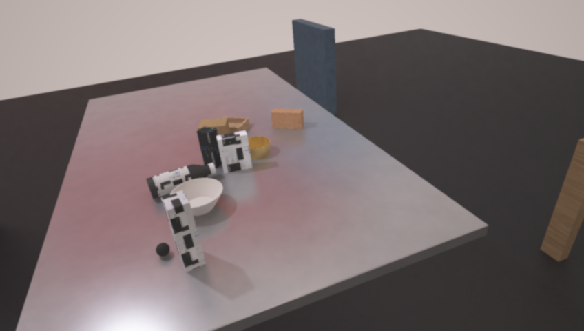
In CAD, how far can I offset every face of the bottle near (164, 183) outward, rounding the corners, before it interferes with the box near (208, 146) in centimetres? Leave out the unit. 3.1
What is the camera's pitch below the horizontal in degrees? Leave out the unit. 30
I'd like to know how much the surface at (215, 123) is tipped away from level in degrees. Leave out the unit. 1
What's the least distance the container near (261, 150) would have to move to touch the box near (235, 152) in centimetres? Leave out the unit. 2.0
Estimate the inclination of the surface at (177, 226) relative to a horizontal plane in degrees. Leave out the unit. 90
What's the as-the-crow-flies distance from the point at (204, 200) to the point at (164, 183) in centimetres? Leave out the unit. 11.3
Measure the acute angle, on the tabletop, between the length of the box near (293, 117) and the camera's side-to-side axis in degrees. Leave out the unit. 15
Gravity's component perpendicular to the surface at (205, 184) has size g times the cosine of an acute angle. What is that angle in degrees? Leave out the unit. 58
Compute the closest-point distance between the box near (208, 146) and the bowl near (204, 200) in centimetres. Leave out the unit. 12.3
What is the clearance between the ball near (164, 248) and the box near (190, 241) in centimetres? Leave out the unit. 2.3
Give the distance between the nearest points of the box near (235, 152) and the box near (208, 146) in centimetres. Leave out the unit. 2.0
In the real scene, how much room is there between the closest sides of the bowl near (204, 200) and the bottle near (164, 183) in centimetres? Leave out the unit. 3.0
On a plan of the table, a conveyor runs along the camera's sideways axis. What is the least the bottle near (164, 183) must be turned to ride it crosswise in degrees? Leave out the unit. 63
